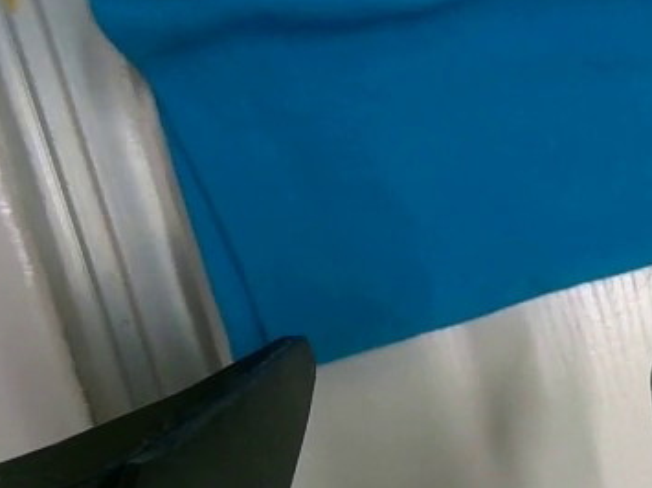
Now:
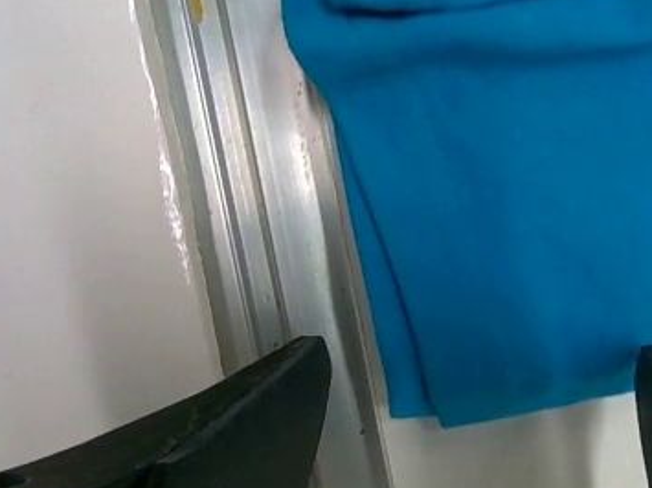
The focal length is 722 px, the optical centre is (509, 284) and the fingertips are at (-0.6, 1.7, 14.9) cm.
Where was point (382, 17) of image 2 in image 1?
out of view
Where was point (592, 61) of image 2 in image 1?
[390, 24]
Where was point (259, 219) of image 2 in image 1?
[94, 198]
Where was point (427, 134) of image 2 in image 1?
[244, 101]
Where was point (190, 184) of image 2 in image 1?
[15, 167]
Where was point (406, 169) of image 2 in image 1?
[230, 136]
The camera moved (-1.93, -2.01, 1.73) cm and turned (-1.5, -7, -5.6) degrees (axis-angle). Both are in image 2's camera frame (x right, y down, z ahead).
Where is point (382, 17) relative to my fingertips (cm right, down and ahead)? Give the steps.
In image 1: out of view, so can't triangulate
Depth ≈ 15.0 cm
Right of the camera = (x − centre x) × depth ÷ focal length = (382 − 509) × 15.0 ÷ 722 = -2.6 cm
Down from the camera = (y − centre y) × depth ÷ focal length = (17 − 284) × 15.0 ÷ 722 = -5.5 cm
From the fingertips = (right, down, depth) − fingertips = (-2.6, -5.5, 15.0) − (-0.6, 1.7, 14.9) = (-2.0, -7.2, 0.1) cm
Between the fingers? no
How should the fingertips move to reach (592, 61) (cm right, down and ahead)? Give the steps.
In image 1: (390, 24)
Lens distortion: small
Without the rotation = (390, 24) rotated by (1.5, 7, 5.6) degrees = (505, -1)
Disparity in x = 505 − 592 = -87 px
Pixels from centre = 505 − 509 = -4 px
Depth = (focal length × move right − pixels from centre × move ahead) ÷ disparity = (722 × (-1.93) − (-4) × 1.73) ÷ (-87) = (-1393.46 − (-6.92)) ÷ (-87) = -1386.54 ÷ (-87) = 15.9 cm
Right of the camera = (x − centre x) × depth ÷ focal length = (592 − 509) × 15.9 ÷ 722 = 1.8 cm
Down from the camera = (y − centre y) × depth ÷ focal length = (61 − 284) × 15.9 ÷ 722 = -4.9 cm
From the fingertips = (right, down, depth) − fingertips = (1.8, -4.9, 15.9) − (-0.6, 1.7, 14.9) = (2.4, -6.6, 1.0) cm
Between the fingers? no
